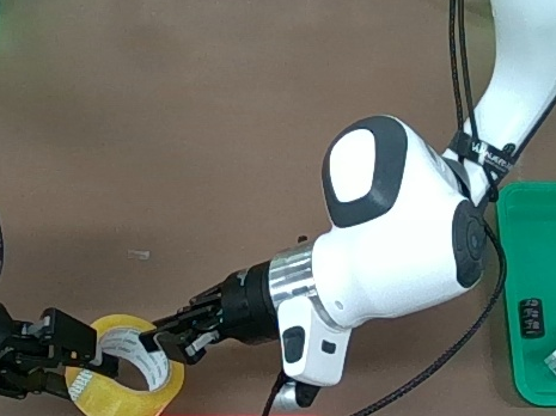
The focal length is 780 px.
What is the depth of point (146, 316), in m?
1.118
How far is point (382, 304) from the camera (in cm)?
64.2
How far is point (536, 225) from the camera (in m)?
1.160
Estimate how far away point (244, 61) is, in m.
1.243
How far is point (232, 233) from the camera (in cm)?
115.9
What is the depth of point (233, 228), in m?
1.161
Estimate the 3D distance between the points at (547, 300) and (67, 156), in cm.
74.5
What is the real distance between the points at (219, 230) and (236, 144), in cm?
14.7
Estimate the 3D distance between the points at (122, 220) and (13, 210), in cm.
16.5
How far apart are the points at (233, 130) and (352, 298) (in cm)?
63.3
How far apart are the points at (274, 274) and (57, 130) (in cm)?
66.3
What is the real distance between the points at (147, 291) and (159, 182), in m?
0.176
